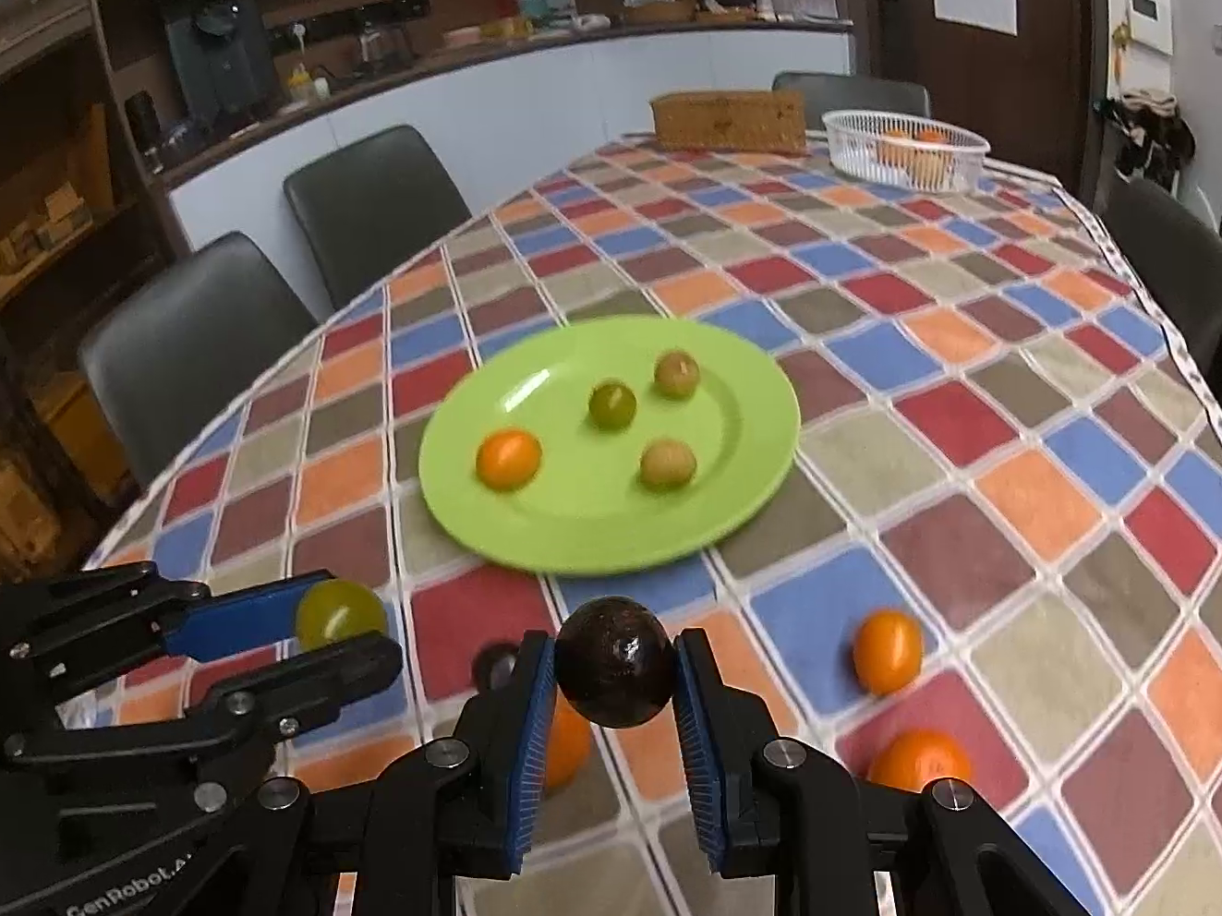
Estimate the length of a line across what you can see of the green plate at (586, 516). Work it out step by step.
True size: about 21.4 cm
Edges: (421, 480), (798, 412)
Size in the image = sqrt((798 - 421)^2 + (480 - 412)^2) = 383 px
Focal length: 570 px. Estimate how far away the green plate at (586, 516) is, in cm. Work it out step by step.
Distance = focal length * true size / size in the image = 570 * 21.4 / 383 = 31.8 cm
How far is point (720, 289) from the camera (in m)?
0.455
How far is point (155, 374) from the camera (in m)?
0.651
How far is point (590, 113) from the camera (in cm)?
167.8
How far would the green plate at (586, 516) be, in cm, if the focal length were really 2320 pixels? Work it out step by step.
Distance = focal length * true size / size in the image = 2320 * 21.4 / 383 = 129.6 cm
